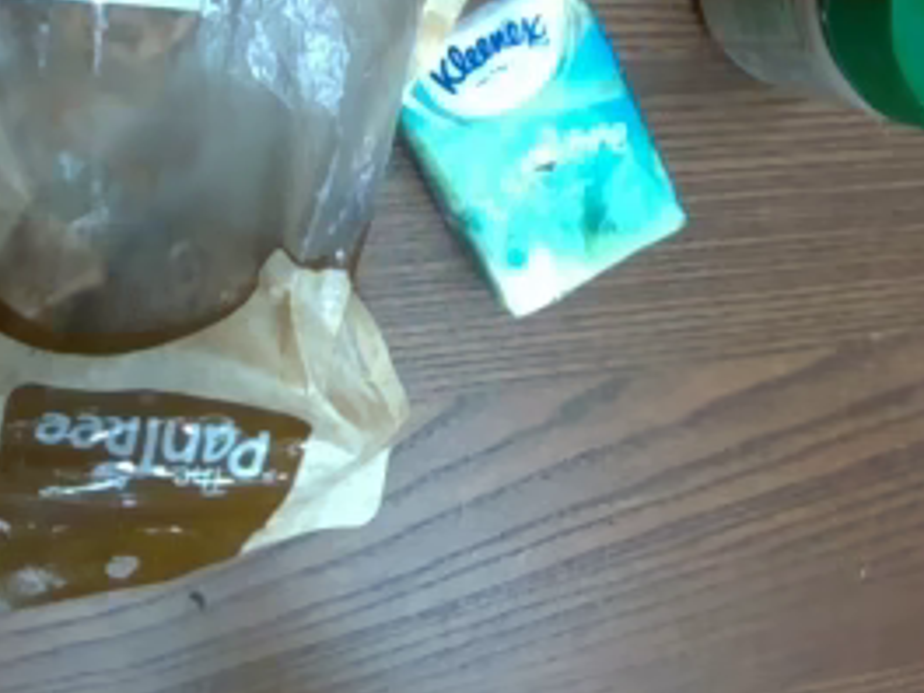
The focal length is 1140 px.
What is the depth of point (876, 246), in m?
0.340
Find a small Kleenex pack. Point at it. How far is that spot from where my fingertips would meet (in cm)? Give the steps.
Where the fingertips would meet: at (383, 584), depth ≈ 9.5 cm
Small Kleenex pack: at (523, 127), depth ≈ 27.5 cm
Ahead = object depth - fingertip depth = 27.5 - 9.5 = 18.0 cm
Right of the fingertips ≈ 3.2 cm
Down from the fingertips ≈ -4.7 cm
Straight-line distance = √(ahead² + right² + down²) = √(18.0² + 3.2² + (-4.7)²) = 18.9 cm
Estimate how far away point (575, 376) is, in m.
0.328
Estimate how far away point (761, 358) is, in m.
0.341
